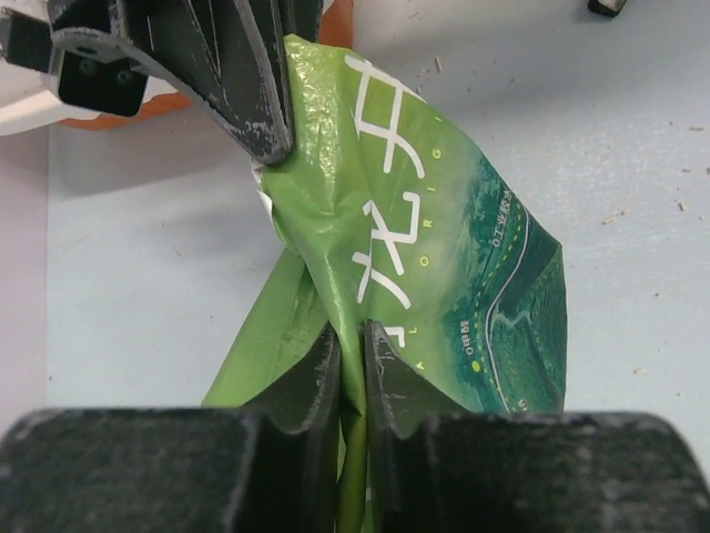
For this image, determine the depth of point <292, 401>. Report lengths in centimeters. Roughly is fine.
Roughly 8 cm from the viewpoint.

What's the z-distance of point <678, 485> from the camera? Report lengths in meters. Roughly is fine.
Depth: 0.03 m.

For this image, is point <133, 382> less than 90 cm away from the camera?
Yes.

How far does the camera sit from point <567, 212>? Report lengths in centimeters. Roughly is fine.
It's 30 cm away.

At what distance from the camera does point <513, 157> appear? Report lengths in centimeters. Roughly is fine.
Point <513, 157> sits about 32 cm away.

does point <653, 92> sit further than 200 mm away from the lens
Yes.

